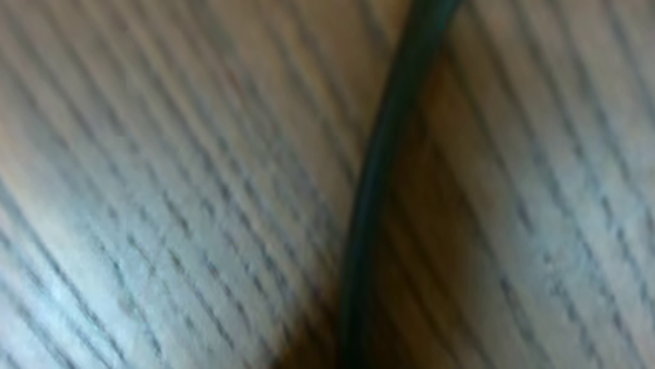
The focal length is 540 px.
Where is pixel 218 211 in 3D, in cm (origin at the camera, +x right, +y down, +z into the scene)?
(-1.7, 0.4, 8.5)

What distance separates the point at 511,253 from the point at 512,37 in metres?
0.032

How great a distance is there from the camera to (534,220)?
0.268ft

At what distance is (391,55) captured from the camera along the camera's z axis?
7.6cm

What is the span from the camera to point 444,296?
86 millimetres

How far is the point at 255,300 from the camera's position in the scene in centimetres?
8.9

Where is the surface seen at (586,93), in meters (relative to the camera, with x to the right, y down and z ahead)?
(0.036, -0.013, 0.076)

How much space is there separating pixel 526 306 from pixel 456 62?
0.041 m

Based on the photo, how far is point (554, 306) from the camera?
85 millimetres

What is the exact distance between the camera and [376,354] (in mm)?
90

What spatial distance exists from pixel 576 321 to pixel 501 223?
22 millimetres

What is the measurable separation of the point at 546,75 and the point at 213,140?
0.049 m

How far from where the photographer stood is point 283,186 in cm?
8.3

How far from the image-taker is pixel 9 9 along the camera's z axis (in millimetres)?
79

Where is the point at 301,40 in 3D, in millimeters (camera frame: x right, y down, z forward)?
(-3, -20, 77)

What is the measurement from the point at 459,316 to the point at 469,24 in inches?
1.78

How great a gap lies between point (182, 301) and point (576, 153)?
0.067 meters

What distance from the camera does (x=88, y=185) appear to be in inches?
3.37
